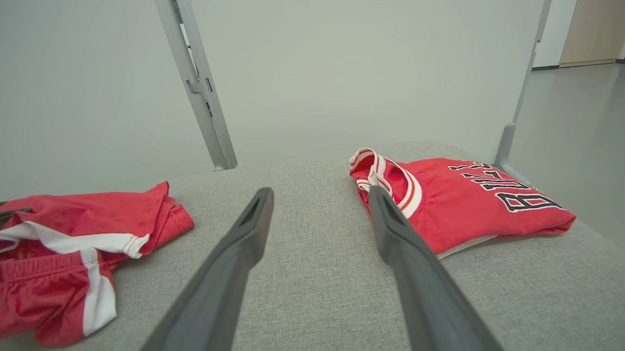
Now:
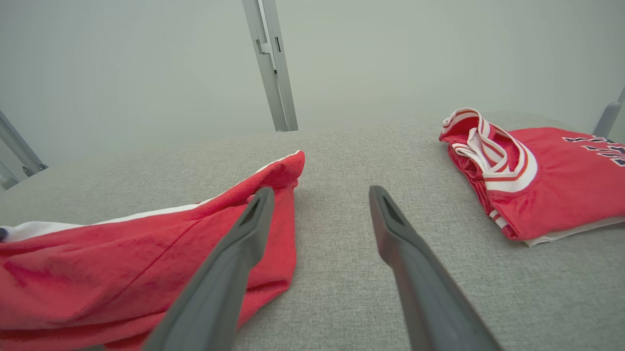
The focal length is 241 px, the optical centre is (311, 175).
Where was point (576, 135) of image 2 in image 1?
[460, 163]
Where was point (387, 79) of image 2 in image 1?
[318, 114]
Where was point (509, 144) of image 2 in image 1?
[402, 177]
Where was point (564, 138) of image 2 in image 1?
[449, 167]
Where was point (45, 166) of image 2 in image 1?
out of view
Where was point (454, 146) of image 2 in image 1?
[358, 182]
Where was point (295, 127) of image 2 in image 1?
[234, 163]
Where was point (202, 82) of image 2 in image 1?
[132, 122]
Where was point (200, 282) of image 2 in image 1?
on the gripper
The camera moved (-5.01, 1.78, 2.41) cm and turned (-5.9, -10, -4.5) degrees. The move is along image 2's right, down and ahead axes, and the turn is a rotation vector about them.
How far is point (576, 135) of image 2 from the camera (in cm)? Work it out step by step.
In image 1: (460, 163)
Lens distortion: too large to triangulate
Depth ≈ 28.0 cm
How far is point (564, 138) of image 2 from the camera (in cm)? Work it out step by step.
In image 1: (449, 167)
Lens distortion: too large to triangulate
Depth ≈ 27.2 cm
